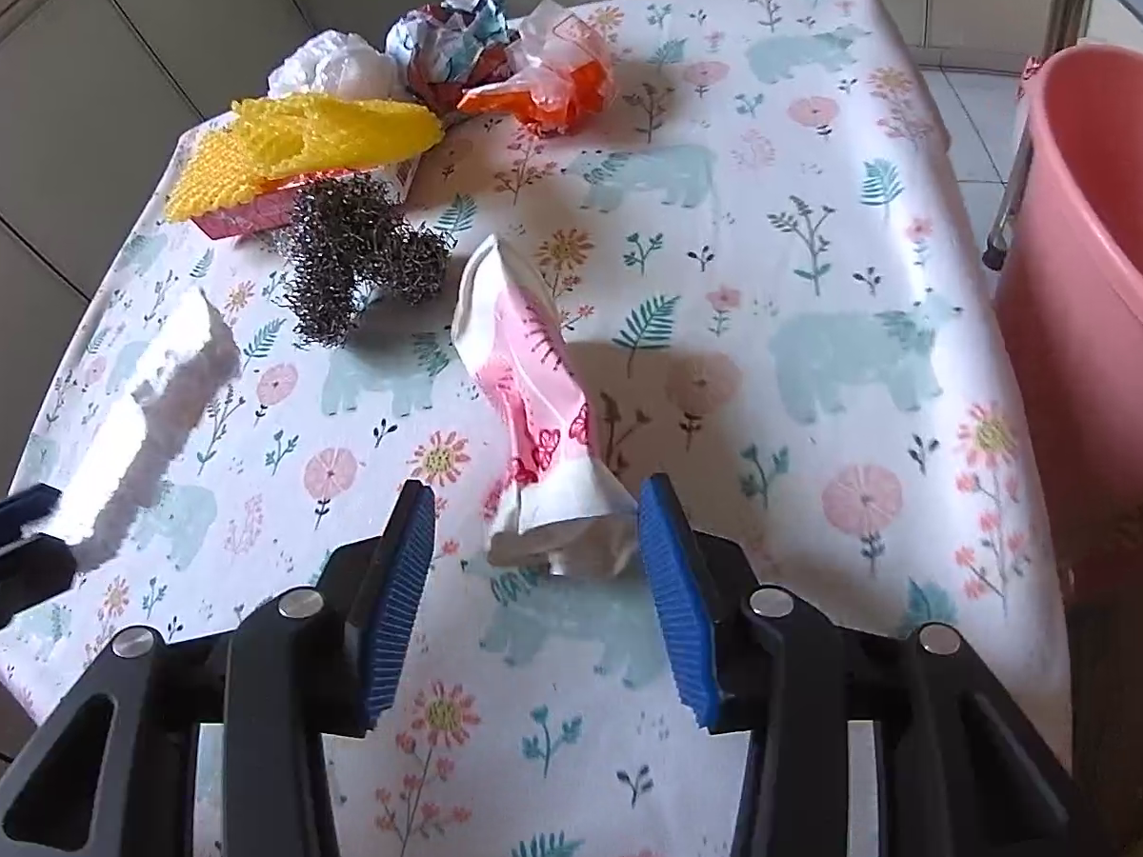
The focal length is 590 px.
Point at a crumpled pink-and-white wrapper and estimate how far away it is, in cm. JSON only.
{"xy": [533, 399], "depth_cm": 15.0}
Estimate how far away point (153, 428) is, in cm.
12.6
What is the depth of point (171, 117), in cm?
74.5
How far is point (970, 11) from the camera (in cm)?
71.6
